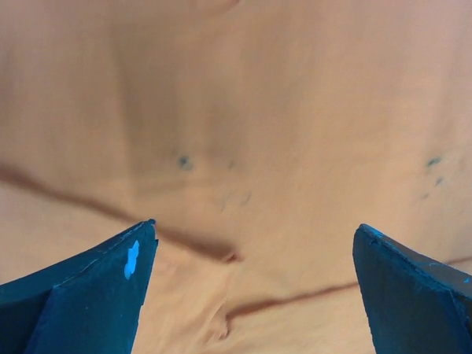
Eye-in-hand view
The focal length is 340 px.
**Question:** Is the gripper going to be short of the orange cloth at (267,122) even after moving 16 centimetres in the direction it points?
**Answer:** no

